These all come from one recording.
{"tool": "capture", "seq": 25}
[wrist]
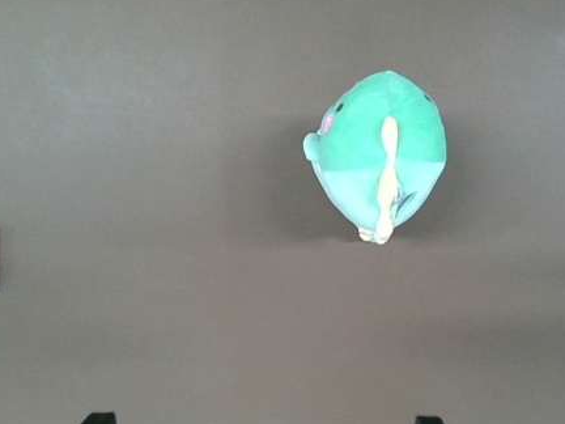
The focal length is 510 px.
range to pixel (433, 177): 16 inches.
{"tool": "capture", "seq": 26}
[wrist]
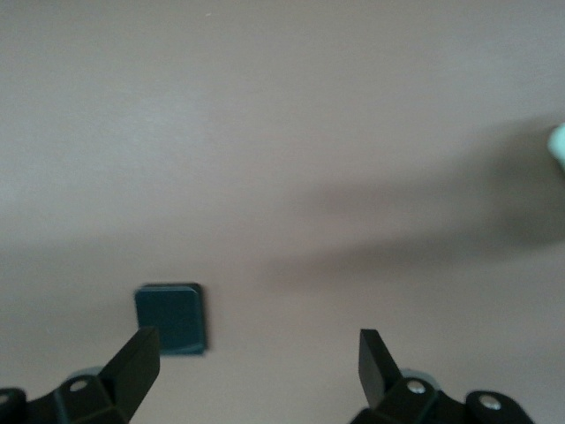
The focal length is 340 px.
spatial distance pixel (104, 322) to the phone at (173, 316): 4 inches.
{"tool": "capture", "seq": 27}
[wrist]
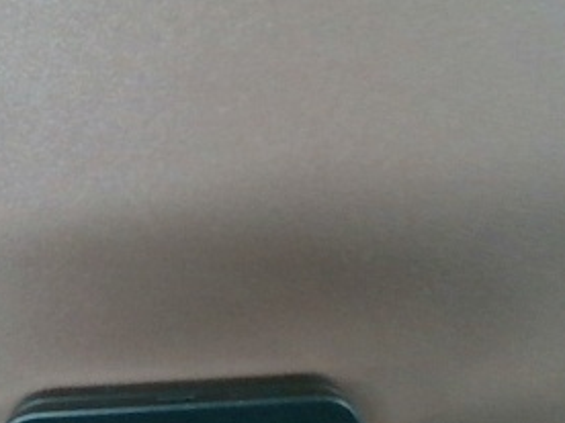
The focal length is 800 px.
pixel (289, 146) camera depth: 7 inches.
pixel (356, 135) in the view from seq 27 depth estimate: 7 inches.
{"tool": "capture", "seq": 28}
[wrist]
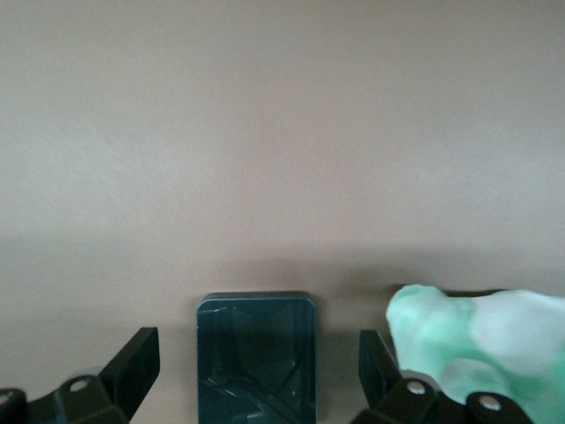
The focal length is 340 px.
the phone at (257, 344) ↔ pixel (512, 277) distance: 7 inches.
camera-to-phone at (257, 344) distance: 8 inches.
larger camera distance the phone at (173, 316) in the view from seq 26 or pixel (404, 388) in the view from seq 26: The phone at (173, 316) in the view from seq 26.
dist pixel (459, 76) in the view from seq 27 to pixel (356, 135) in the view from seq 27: 1 inch.
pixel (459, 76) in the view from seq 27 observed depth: 7 inches.
